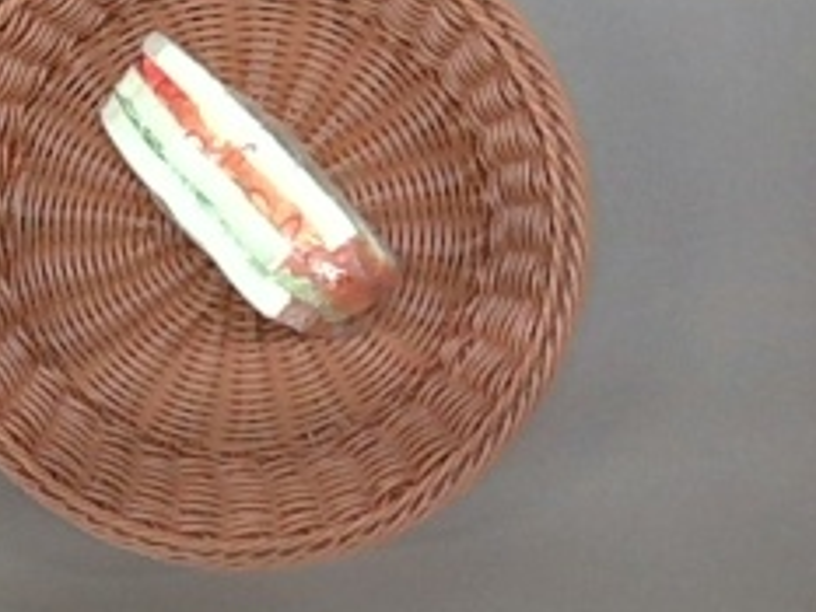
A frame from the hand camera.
A slot cut to match the width of the basket seen at [12, 358] is used for the sandwich. Is the slot too narrow or too wide for it?
too wide

If the robot must push one through a tight opening, which is the riskier choice, the basket seen at [12, 358] or the sandwich?
the basket

